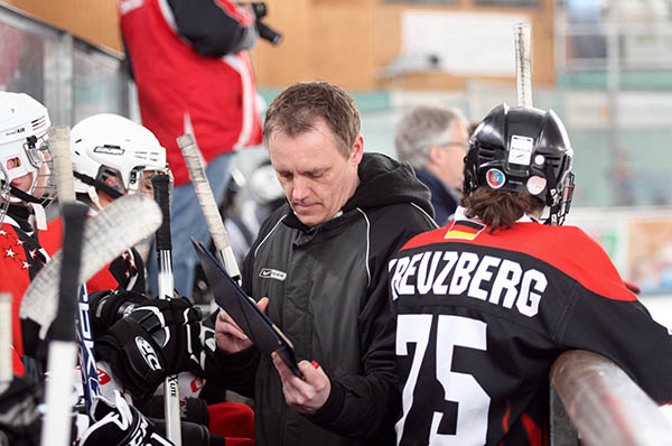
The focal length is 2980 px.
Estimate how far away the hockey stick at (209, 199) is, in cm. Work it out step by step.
Edge pixels: (184, 134), (237, 283)
True span: about 30.5 cm
Span in pixels = sqrt((237 - 184)^2 + (283 - 134)^2) = 158 px
Depth = focal length * true span / span in pixels = 2980 * 30.5 / 158 = 575.3 cm
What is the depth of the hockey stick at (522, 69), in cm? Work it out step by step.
Edge pixels: (522, 21), (524, 106)
True span: about 16.2 cm
Span in pixels = sqrt((524 - 522)^2 + (106 - 21)^2) = 85 px
Depth = focal length * true span / span in pixels = 2980 * 16.2 / 85 = 568.0 cm
